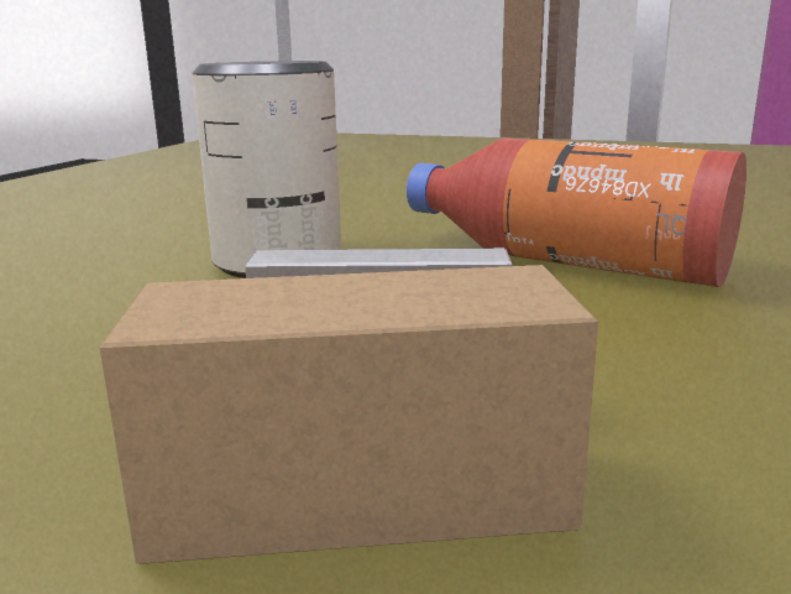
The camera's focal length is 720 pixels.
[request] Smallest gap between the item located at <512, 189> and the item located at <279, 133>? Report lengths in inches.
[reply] Approximately 1.8 inches
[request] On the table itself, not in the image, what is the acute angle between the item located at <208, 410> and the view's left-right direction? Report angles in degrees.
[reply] Approximately 5°
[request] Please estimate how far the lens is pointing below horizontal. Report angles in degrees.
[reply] Approximately 20°
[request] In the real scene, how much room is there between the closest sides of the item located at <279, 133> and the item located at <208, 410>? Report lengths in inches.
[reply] Approximately 6.9 inches
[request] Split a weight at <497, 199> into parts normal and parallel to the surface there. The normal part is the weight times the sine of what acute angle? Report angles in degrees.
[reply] Approximately 9°
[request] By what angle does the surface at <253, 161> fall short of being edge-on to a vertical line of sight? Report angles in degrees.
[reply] Approximately 0°
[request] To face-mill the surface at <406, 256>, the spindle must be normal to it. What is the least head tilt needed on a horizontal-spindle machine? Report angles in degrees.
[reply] Approximately 89°
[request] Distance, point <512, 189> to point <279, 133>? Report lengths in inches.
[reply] Approximately 4.9 inches
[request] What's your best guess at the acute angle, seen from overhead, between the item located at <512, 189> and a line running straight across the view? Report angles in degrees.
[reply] Approximately 33°
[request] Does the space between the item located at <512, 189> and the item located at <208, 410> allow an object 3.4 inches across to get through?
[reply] Yes
